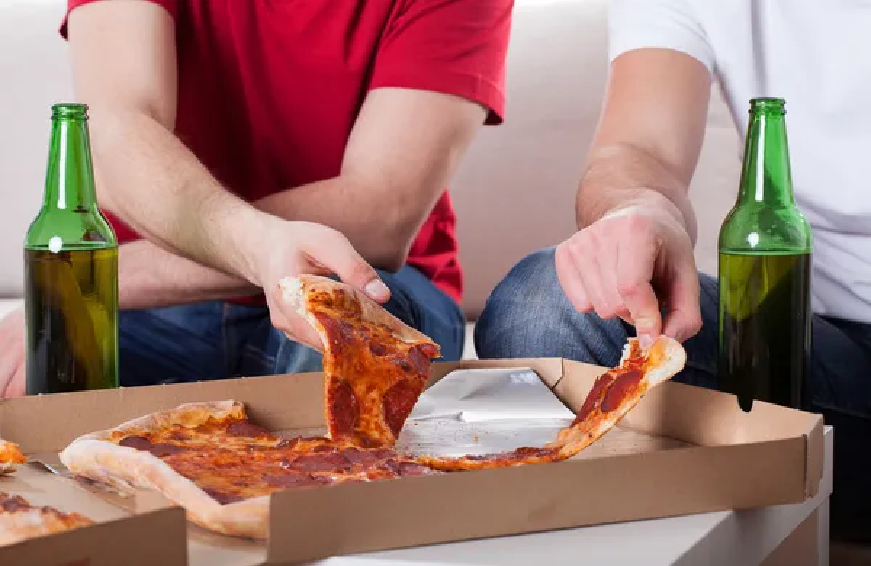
which of the whole pepperoni pizza seen at 353,407 and point 201,283 does the camera see from farther away
Reply in plain English. -> Farther: point 201,283
What's the camera depth reading for point 616,308? Reply in plain English. -> Approximately 1.25m.
I want to know how far point 51,231 is from the camera. Reply in plain English. -> 1.27m or so.
How far from the camera would you say the green glass beer bottle seen at 765,273 is? Reply in plain English. -> Around 1.26m.
